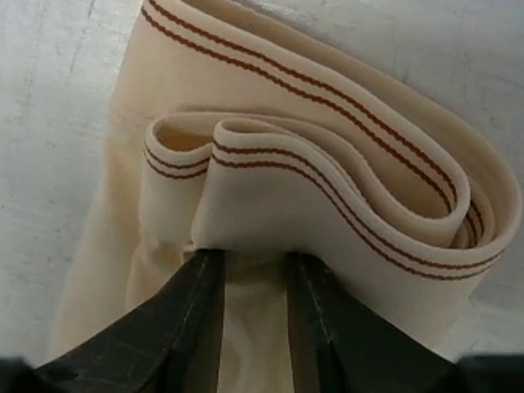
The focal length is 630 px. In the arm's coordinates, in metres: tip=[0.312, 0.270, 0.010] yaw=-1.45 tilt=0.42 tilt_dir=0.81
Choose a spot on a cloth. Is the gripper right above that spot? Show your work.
Cloth: at (257, 144)
Going straight down, the gripper lands at: (244, 249)
Error right in the picture ≈ 0.004 m
Error up in the picture ≈ 0.031 m
Picture right, in the arm's axes = (cos(yaw), sin(yaw)) = (cos(-1.45), sin(-1.45)) = (0.121, -0.993)
Picture up, in the arm's axes = (-sin(yaw), cos(yaw)) = (0.993, 0.121)
Move = error right * picture right + error up * picture up = 0.004 * (0.121, -0.993) + 0.031 * (0.993, 0.121) = (0.031, 0.000) m
New position = tip + move = (0.312, 0.270) + (0.031, 0.000) = (0.343, 0.270) m
Length of the move = sqrt(0.031^2 + 0.000^2) = 0.031 m
Lined up (within 0.02 m)? 0.031 >= 0.02, so no
